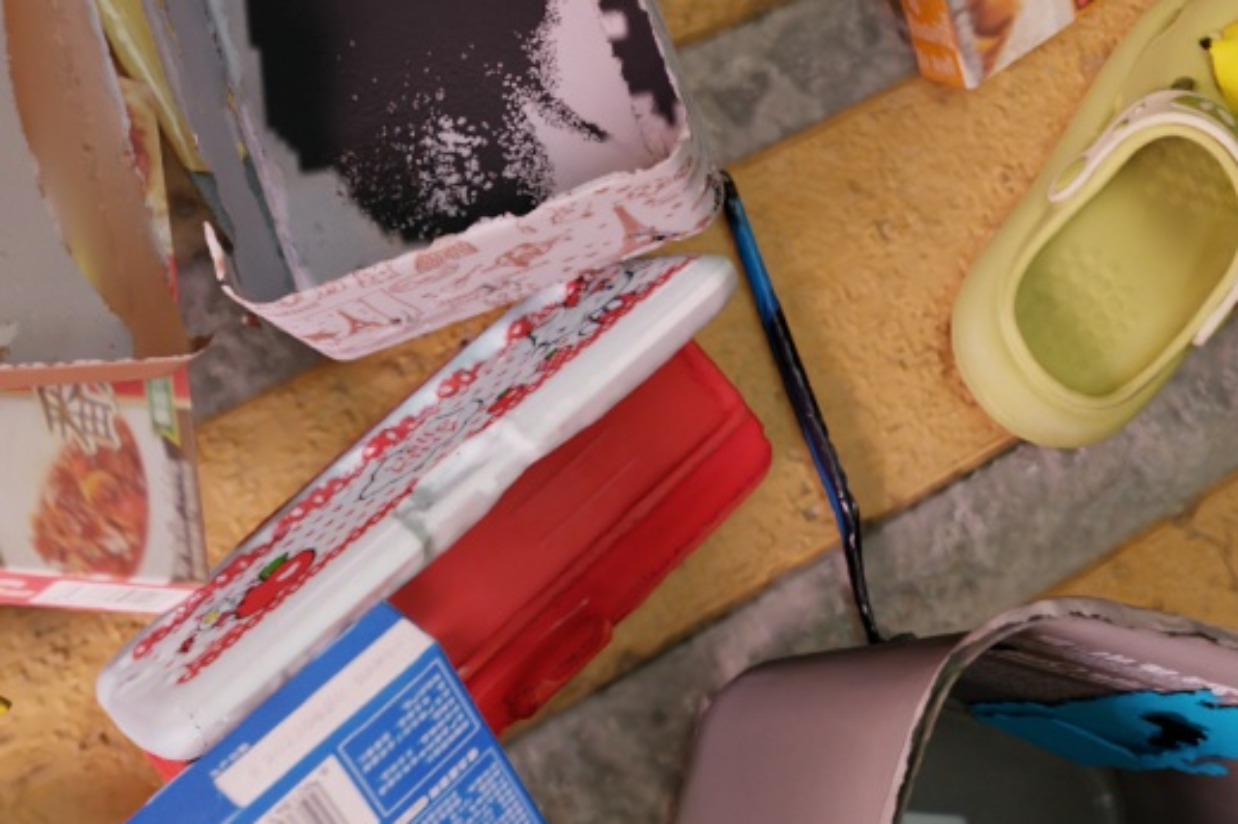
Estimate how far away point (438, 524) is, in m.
0.552
